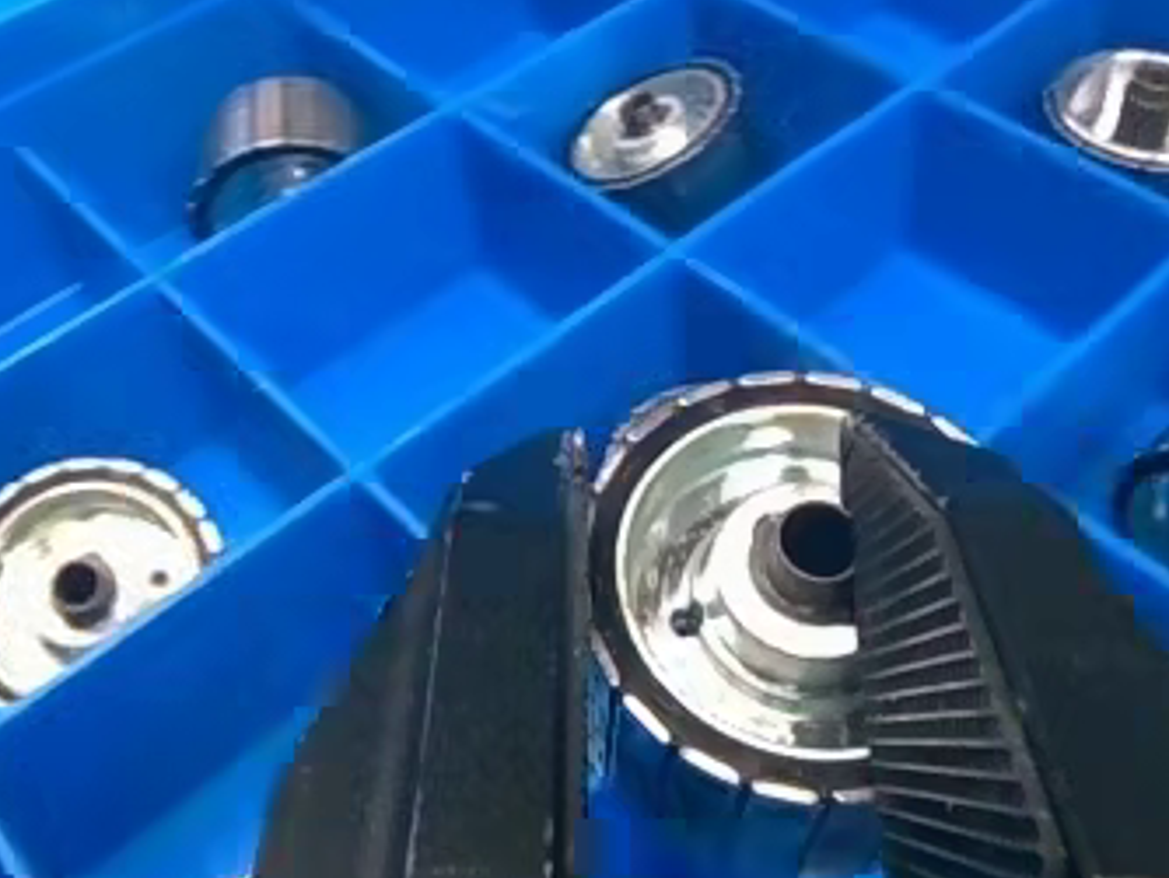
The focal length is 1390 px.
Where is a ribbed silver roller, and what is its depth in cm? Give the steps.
Position in the image: (726, 533)
Edge pixels: (699, 837), (797, 375)
Apparent size = √((797 − 699)² + (837 − 375)²) = 472 px
True size ≈ 3.4 cm
Distance from the camera = focal length × true size ÷ apparent size = 1390 × 3.4 ÷ 472 = 10.0 cm
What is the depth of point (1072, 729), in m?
0.065
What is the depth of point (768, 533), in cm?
9.7
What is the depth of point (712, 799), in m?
0.092
